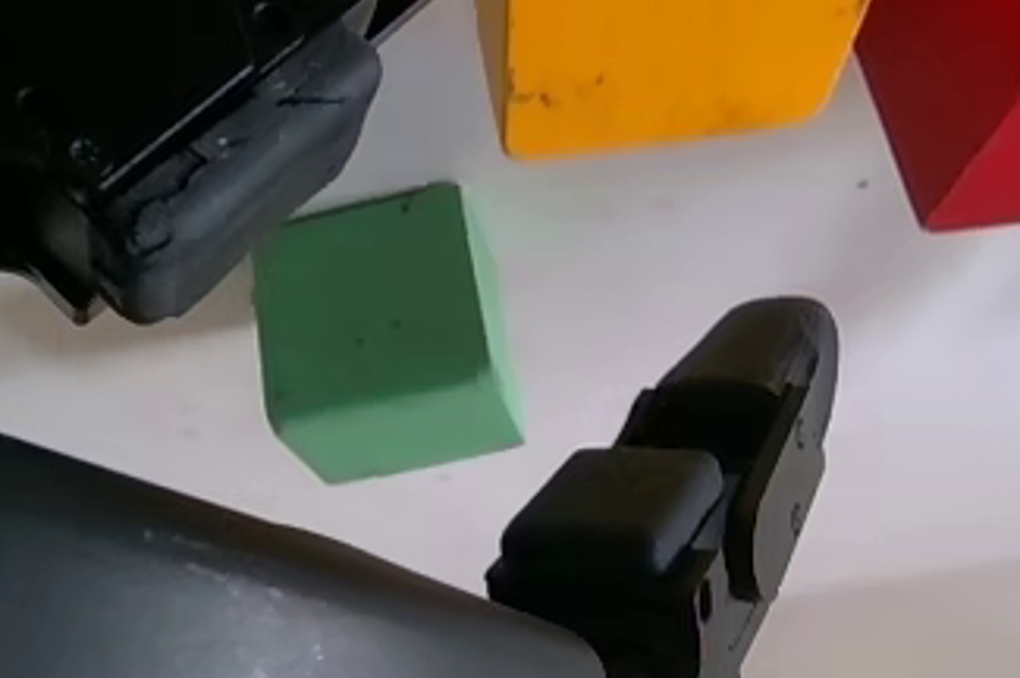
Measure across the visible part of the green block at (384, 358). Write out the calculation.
Physical size ≈ 6.0 cm
Endpoints: (354, 208), (407, 470)
Size in the image = √((407 − 354)² + (470 − 208)²) = 267 px
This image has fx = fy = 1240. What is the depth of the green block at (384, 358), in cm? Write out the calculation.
Depth = focal length × physical size / size in the image = 1240 × 6.0 / 267 = 27.9 cm
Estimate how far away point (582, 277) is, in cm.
32.2
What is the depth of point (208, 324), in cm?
31.7
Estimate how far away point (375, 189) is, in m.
0.27
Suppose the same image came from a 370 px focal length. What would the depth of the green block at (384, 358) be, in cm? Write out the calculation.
Depth = focal length × physical size / size in the image = 370 × 6.0 / 267 = 8.3 cm
